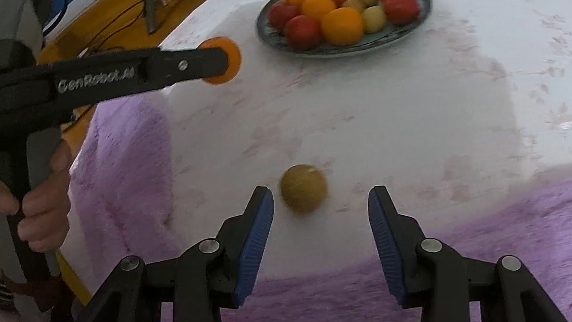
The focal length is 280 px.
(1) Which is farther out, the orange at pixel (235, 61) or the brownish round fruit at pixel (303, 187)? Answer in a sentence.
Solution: Out of the orange at pixel (235, 61) and the brownish round fruit at pixel (303, 187), the one further from the camera is the orange.
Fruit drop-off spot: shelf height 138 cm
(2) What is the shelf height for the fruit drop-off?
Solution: The shelf height is 138 cm.
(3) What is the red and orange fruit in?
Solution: The red and orange fruit is in a shallow dish.
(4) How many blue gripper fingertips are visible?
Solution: There are two blue gripper fingertips.
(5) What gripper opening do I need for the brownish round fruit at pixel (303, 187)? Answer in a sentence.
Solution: The breadth of the brownish round fruit at pixel (303, 187) is about 2.6 centimetres.
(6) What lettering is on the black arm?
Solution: White "GenRobot.AI" text
